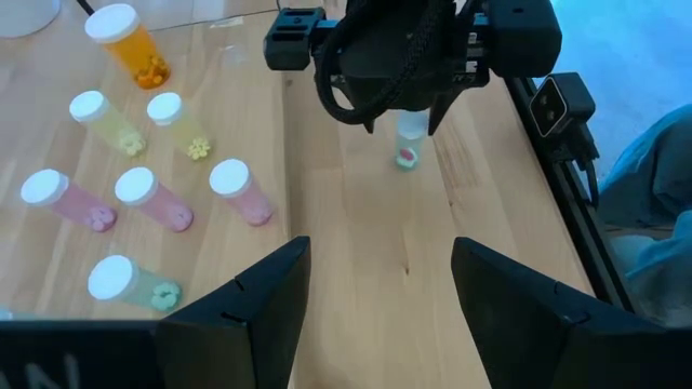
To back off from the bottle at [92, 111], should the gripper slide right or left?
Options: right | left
right
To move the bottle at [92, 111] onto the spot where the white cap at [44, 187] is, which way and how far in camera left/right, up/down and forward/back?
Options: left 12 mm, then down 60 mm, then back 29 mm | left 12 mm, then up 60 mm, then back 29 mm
left 12 mm, then down 60 mm, then back 29 mm
